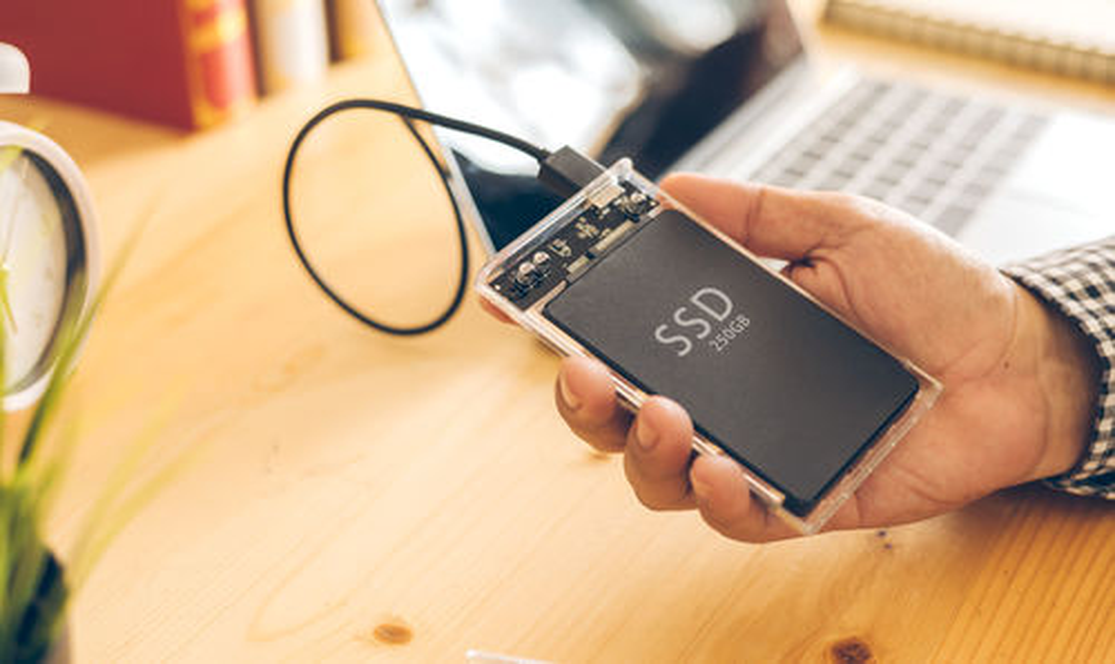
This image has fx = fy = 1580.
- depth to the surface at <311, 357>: 0.553m
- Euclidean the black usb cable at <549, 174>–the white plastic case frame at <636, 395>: 0.088m
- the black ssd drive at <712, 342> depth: 0.472m
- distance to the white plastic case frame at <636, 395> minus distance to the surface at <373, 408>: -0.073m
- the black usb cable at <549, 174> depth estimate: 0.507m
